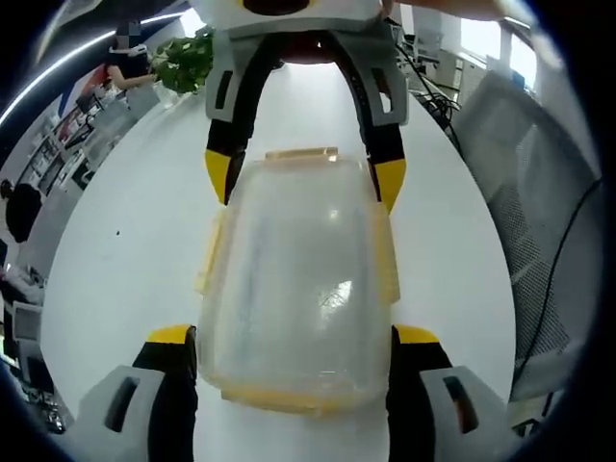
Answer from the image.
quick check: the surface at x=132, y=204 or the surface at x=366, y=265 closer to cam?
The surface at x=366, y=265
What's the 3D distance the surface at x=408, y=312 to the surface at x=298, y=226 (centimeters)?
Approximately 12.4 cm
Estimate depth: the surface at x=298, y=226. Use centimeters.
Approximately 18.0 cm
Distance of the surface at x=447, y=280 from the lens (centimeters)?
Approximately 15.5 cm
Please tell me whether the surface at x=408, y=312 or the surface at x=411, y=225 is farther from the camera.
The surface at x=411, y=225
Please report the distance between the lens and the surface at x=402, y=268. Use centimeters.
Approximately 17.0 cm
